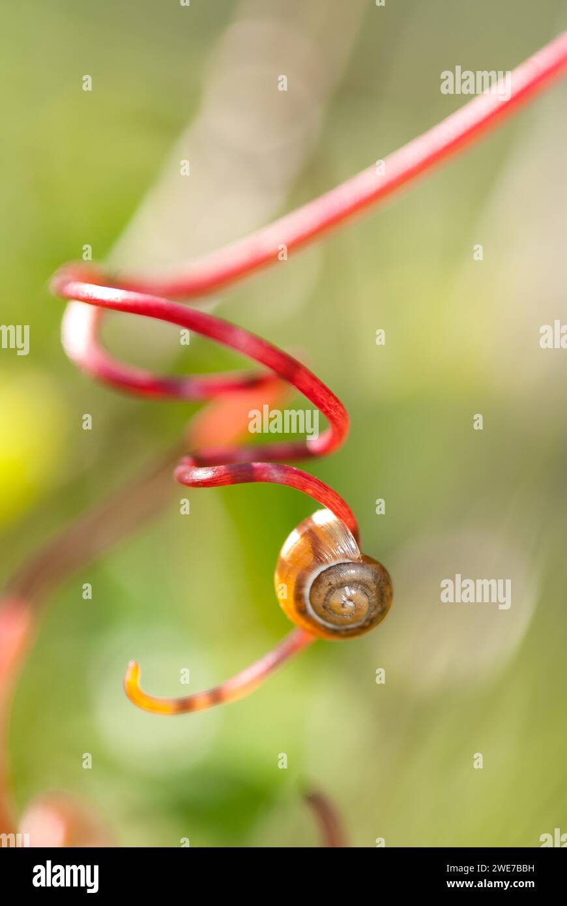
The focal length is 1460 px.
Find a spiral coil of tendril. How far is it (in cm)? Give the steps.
Pixel: (207, 459)
Edges: (142, 285), (294, 652)
Size in pixels = √((294 − 142)² + (652 − 285)²) = 397 px
Real size ≈ 2.3 cm
Depth = focal length × real size / size in pixels = 1460 × 2.3 / 397 = 8.5 cm
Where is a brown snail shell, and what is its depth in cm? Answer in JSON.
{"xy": [330, 580], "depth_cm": 7.8}
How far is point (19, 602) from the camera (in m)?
0.106
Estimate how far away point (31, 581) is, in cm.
10.9
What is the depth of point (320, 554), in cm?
7.7
